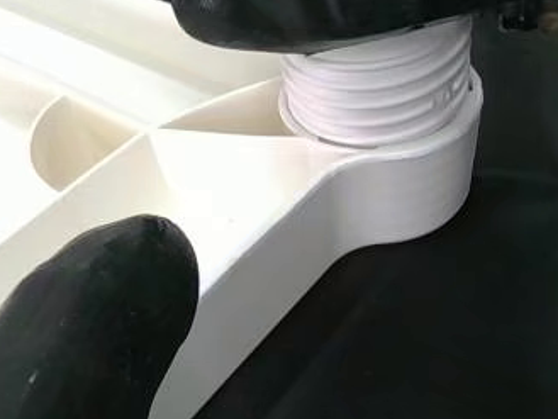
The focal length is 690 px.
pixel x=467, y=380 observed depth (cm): 15.8
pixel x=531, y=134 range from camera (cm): 21.6
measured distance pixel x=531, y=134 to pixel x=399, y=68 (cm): 8.2
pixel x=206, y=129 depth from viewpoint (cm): 18.8
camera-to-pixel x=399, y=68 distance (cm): 15.4
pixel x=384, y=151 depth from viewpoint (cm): 17.0
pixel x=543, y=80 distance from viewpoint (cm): 23.5
